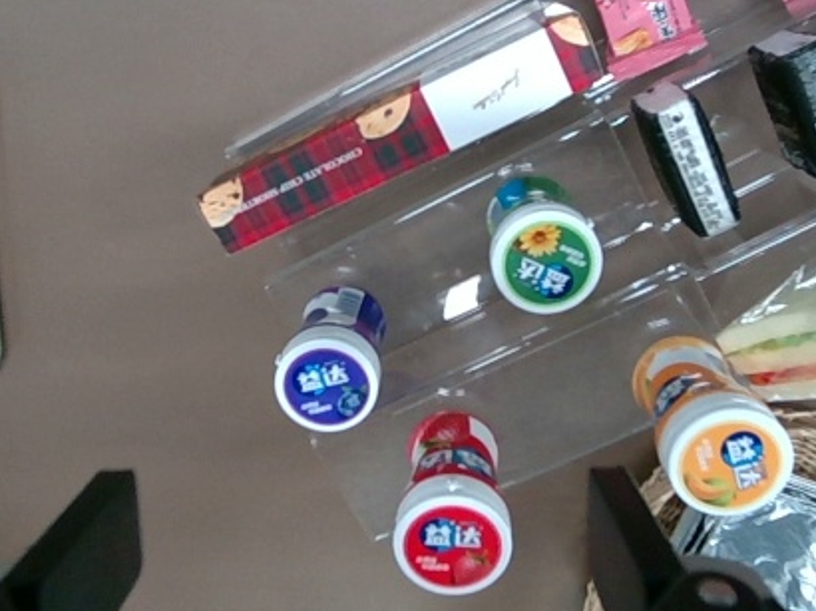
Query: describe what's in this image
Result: A robot gripper's view of a brown surface with clear plastic trays, four white-lidded bottles with colorful labels, a plaid chocolate chip cookie box, some small wrapped snacks and part of a sandwich.
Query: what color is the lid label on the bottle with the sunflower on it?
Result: The label on that lid is green.
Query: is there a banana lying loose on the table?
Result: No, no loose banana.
Query: would 27cm of forward travel leave the gripper short of the orange-lidded cup at pixel 713,440
Write 1 for yes and 0 for no.
Result: 0
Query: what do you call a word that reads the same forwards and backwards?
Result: It's called a palindrome.
Query: Should the end effector go left or right so it's aligned with the orange-lidded cup at pixel 713,440? Use a full sentence.
Result: In the photo, the orange-lidded cup at pixel 713,440 is found to the right of the gripper.
